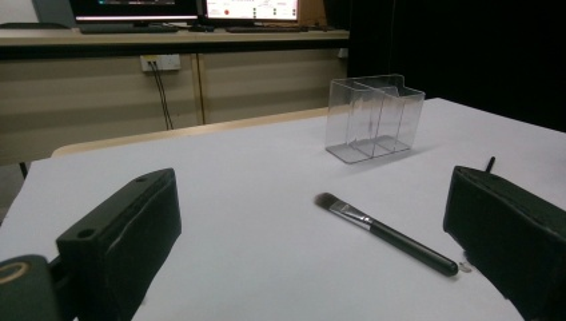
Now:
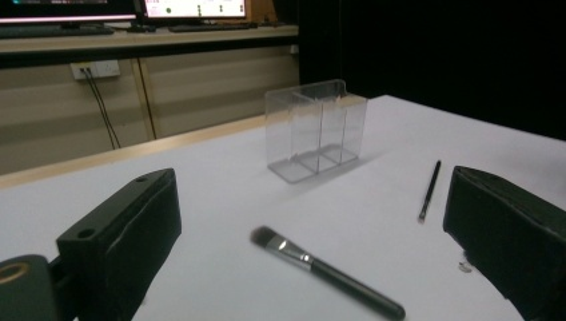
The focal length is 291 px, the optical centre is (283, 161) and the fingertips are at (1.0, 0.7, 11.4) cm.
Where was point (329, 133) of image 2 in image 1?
[384, 124]
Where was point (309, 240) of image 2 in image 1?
[366, 208]
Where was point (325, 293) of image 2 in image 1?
[383, 248]
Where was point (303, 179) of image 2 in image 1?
[360, 161]
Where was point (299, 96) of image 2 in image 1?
[362, 85]
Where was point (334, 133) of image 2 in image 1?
[389, 125]
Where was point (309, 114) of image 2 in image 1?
[369, 103]
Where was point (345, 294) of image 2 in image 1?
[401, 251]
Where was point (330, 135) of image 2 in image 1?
[385, 127]
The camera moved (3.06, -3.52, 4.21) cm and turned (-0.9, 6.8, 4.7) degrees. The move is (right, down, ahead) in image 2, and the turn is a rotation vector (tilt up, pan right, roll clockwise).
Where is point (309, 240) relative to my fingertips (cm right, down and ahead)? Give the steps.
In image 1: (366, 208)
Lens distortion: small
Corrected for the turn = (366, 208) rotated by (0.9, -6.8, -4.7) degrees = (333, 197)
Shift in y = 197 − 240 = -43 px
Pixels from centre = 197 − 161 = 36 px
Depth = (focal length × move down − pixels from centre × move ahead) / shift = (291 × (-3.52) − 36 × 4.21) / (-43) = (-1024.32 − 151.56) / (-43) = -1175.88 / (-43) = 27.3 cm
Right of the camera = (x − centre x) × depth / focal length = (309 − 283) × 27.3 / 291 = 2.4 cm
Down from the camera = (y − centre y) × depth / focal length = (240 − 161) × 27.3 / 291 = 7.4 cm
From the fingertips = (right, down, depth) − fingertips = (2.4, 7.4, 27.3) − (1.0, 0.7, 11.4) = (1.4, 6.7, 15.9) cm
Would the fingertips close on that exact spot? no
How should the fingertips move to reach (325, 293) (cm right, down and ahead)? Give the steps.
In image 1: (383, 248)
Lens distortion: small
Corrected for the turn = (383, 248) rotated by (0.9, -6.8, -4.7) degrees = (352, 233)
Shift in y = 233 − 293 = -60 px
Pixels from centre = 233 − 161 = 72 px
Depth = (focal length × move down − pixels from centre × move ahead) / shift = (291 × (-3.52) − 72 × 4.21) / (-60) = (-1024.32 − 303.12) / (-60) = -1327.44 / (-60) = 22.1 cm
Right of the camera = (x − centre x) × depth / focal length = (325 − 283) × 22.1 / 291 = 3.2 cm
Down from the camera = (y − centre y) × depth / focal length = (293 − 161) × 22.1 / 291 = 10.0 cm
From the fingertips = (right, down, depth) − fingertips = (3.2, 10.0, 22.1) − (1.0, 0.7, 11.4) = (2.2, 9.3, 10.7) cm
Would the fingertips close on that exact spot? no
